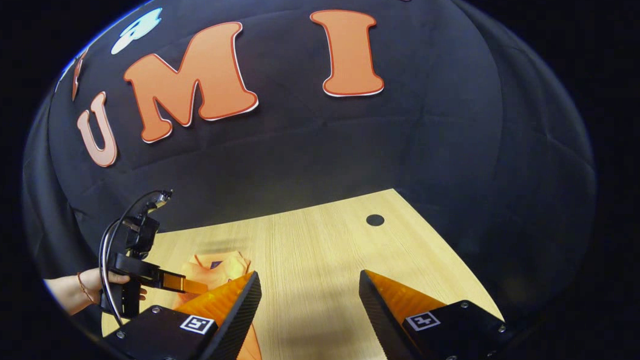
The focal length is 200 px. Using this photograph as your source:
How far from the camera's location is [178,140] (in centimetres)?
40.4

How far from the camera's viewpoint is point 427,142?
535mm

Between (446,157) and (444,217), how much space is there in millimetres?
288

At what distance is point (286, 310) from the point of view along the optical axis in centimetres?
28.4

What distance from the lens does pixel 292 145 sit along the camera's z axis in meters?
0.488

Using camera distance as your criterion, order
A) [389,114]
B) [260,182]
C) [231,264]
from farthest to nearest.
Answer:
[260,182] → [389,114] → [231,264]

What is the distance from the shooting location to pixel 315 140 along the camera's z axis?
0.490m

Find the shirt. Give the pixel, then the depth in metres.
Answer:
(218,269), 0.385 metres

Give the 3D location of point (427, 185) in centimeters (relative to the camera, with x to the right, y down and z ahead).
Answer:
(38.2, 1.3, 61.4)

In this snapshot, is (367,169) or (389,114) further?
(367,169)

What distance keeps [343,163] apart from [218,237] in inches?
18.49

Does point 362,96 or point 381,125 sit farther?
point 381,125

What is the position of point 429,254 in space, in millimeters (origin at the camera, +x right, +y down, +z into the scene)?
(258, 186, 369)

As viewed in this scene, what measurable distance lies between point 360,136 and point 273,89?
0.257 meters

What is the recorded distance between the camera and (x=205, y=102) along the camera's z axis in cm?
36.5

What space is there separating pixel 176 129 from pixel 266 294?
0.499m

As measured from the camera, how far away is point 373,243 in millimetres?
442

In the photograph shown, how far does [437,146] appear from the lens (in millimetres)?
540
